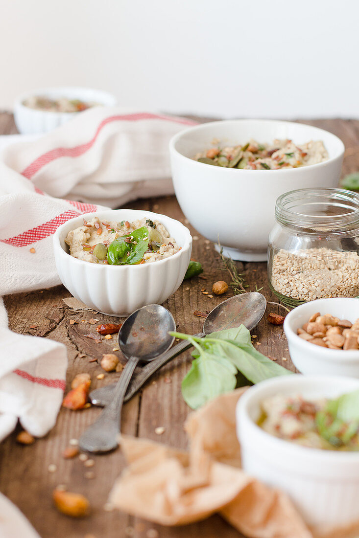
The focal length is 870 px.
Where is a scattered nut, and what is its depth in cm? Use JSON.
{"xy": [71, 504], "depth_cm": 46.3}
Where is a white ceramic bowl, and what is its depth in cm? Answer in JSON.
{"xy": [244, 189], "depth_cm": 66.6}
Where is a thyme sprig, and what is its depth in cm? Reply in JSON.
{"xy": [235, 275], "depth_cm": 68.2}
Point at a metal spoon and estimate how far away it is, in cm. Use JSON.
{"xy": [212, 324], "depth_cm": 60.6}
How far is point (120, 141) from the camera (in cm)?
82.0
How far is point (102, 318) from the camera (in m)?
0.634
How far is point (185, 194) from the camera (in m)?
0.705
